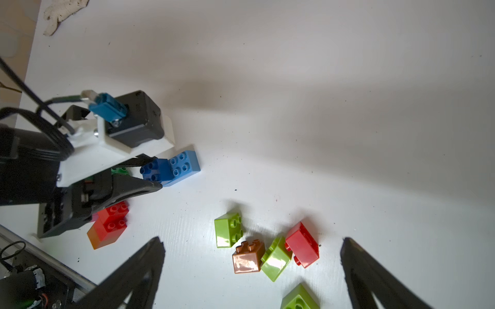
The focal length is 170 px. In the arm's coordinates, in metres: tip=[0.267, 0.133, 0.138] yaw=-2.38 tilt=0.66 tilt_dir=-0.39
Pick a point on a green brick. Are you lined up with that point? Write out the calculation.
Green brick: at (275, 259)
Spot straight below the gripper: (282, 208)
Error right in the picture ≈ -0.007 m
Error up in the picture ≈ -0.049 m
Picture right, in the arm's axes = (cos(yaw), sin(yaw)) = (cos(-2.38), sin(-2.38)) = (-0.724, -0.690)
Picture up, in the arm's axes = (-sin(yaw), cos(yaw)) = (0.690, -0.724)
Move = error right × picture right + error up × picture up = -0.007 × (-0.724, -0.690) + (-0.049) × (0.690, -0.724) = (-0.029, 0.040) m
Target = tip + move = (0.267, 0.133) + (-0.029, 0.040) = (0.238, 0.173) m
Distance to move = √((-0.029)² + 0.040²) = 0.049 m
Lined up (within 0.02 m)? 0.049 ≥ 0.02, so no
